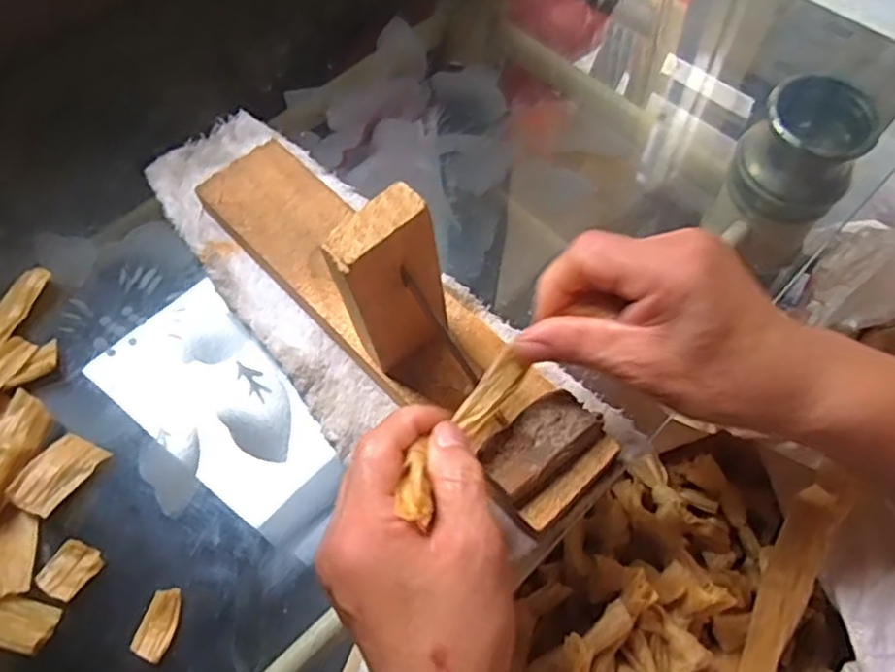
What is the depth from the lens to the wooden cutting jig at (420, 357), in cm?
33.1
